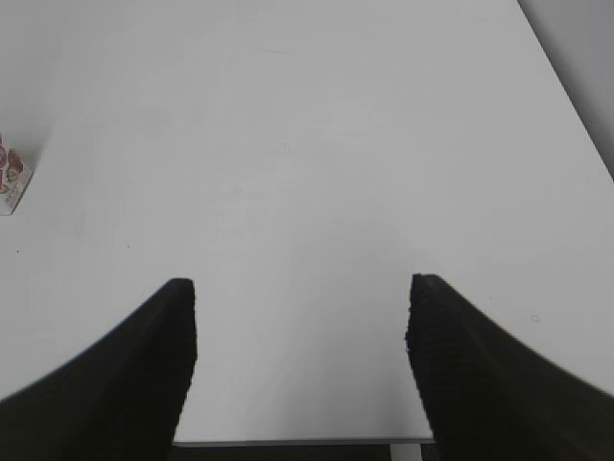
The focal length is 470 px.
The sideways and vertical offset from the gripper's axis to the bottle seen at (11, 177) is 0.255 meters left and 0.073 meters down.
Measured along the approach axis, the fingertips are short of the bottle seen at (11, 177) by 0.305 meters.
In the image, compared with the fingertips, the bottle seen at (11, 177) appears higher.
